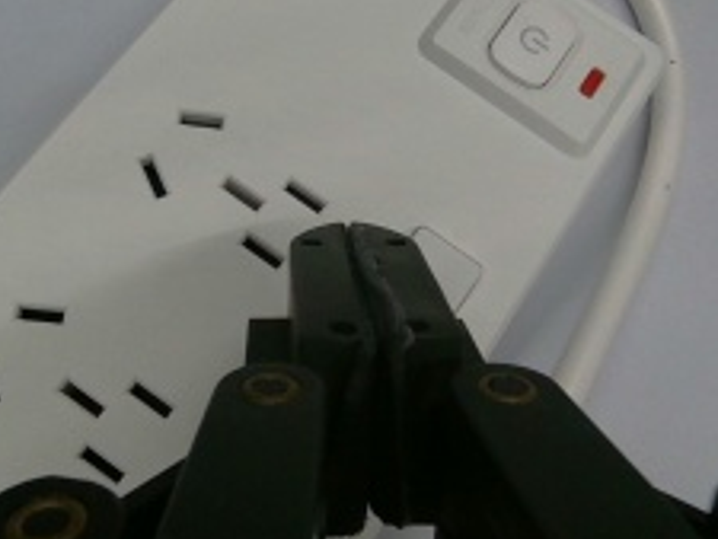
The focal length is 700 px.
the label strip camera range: no label strip in view
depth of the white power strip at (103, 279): 11 cm
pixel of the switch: (531, 43)
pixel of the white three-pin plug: can't see any white three-pin plug
